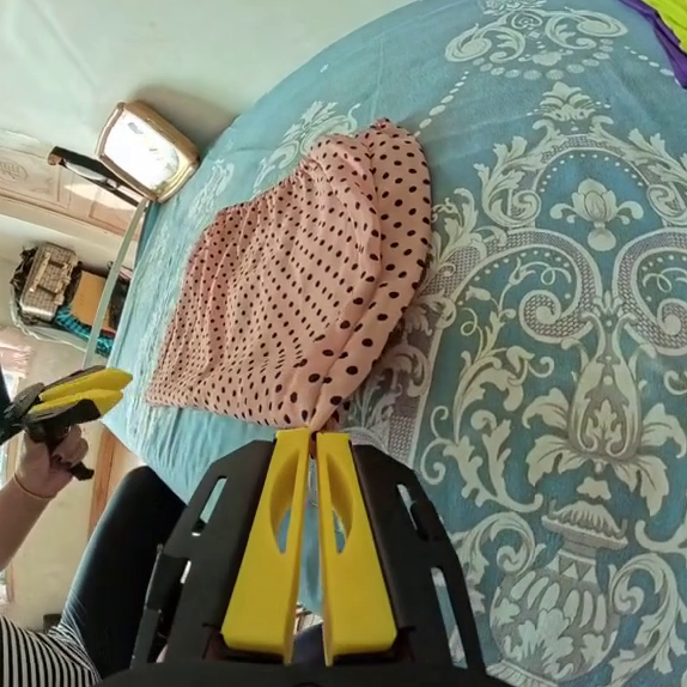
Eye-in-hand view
Pixel (x=542, y=199) is how far from the camera? Tell me briefly. 27.0 cm from the camera.
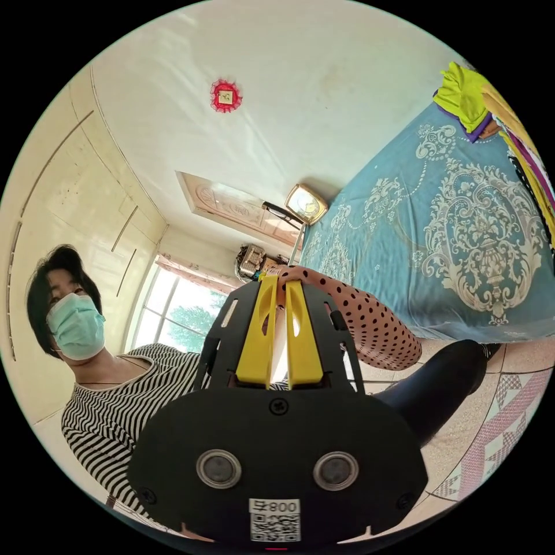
Pixel (x=152, y=274) is how far from the camera? Tell me briefly. 401.1 cm from the camera.
